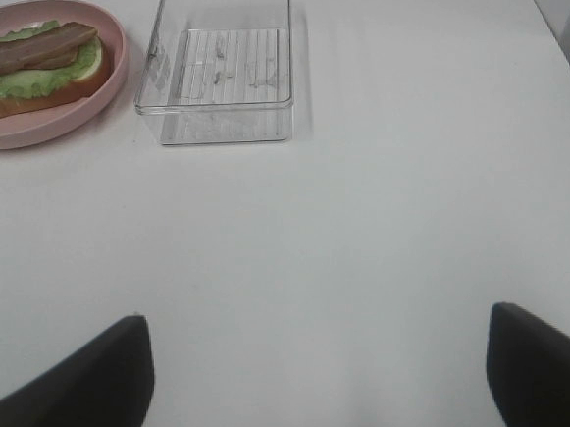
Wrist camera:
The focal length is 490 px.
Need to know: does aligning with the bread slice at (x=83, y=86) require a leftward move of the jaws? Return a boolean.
true
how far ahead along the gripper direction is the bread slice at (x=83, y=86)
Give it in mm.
Measured along the approach axis, the fingertips are short of the bread slice at (x=83, y=86) by 385 millimeters.
